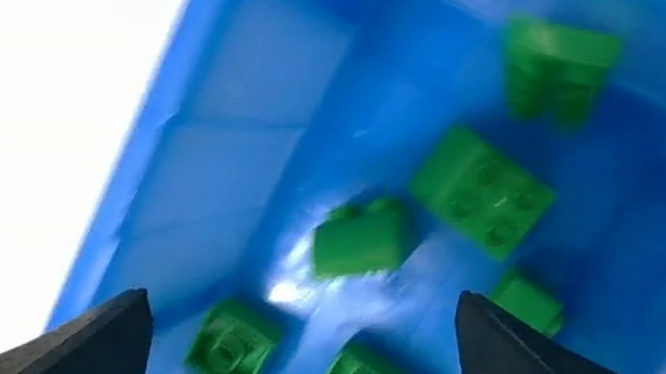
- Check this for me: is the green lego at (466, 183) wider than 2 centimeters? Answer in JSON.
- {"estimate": true}
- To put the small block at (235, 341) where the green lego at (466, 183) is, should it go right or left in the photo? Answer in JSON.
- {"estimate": "right"}
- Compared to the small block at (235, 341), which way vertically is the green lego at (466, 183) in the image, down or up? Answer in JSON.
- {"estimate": "up"}
